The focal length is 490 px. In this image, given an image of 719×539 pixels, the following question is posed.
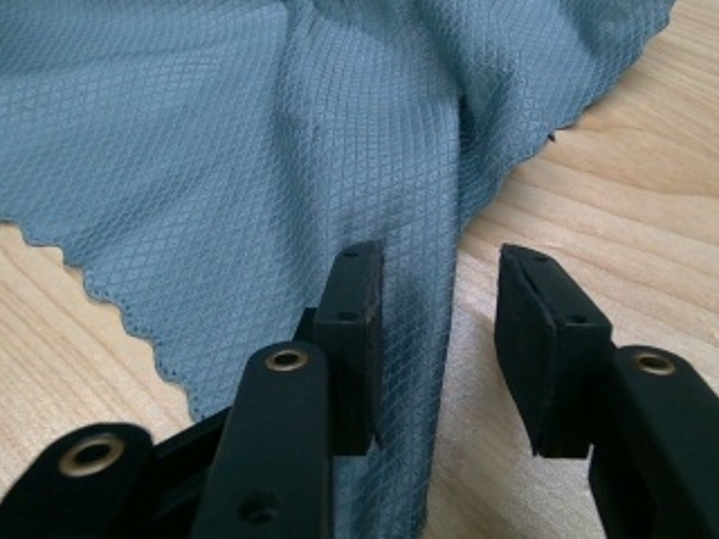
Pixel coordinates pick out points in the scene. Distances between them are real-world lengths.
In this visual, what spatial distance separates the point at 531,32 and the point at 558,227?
0.228ft

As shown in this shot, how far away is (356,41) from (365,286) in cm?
11.3

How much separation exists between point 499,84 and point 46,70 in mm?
137

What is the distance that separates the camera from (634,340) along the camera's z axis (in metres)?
0.11

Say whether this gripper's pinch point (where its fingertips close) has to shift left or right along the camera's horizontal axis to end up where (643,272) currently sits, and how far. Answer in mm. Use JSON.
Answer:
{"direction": "right", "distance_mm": 52}

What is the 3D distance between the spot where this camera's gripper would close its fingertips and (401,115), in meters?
0.05

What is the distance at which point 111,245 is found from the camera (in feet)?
0.42

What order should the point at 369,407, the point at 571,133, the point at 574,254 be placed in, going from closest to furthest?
the point at 369,407, the point at 574,254, the point at 571,133

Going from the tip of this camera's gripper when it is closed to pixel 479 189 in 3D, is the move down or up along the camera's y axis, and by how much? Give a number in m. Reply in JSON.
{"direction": "up", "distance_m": 0.026}

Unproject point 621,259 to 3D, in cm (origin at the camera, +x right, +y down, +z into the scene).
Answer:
(6.6, -0.3, 11.7)

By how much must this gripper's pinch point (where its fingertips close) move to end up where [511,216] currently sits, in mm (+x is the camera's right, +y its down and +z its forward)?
(21, -20, 15)

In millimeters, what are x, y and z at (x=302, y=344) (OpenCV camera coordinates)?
(-8, 11, 71)

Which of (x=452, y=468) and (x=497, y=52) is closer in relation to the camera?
(x=452, y=468)

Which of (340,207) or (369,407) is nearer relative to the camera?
(369,407)

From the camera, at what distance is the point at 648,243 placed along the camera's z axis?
0.390 ft

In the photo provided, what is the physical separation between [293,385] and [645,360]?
1.92 inches

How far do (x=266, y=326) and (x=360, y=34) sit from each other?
111mm

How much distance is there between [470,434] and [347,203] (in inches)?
2.23

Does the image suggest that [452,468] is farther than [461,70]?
No

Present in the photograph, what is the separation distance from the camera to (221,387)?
9.7 cm

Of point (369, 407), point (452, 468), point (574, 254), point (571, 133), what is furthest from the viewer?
point (571, 133)

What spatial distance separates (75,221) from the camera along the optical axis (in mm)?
132

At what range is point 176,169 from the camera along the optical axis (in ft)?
0.45

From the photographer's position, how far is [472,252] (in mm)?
112

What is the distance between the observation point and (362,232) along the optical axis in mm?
107

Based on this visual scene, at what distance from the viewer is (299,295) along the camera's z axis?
102mm

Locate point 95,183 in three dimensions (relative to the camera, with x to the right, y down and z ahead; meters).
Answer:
(-0.071, -0.023, 0.137)
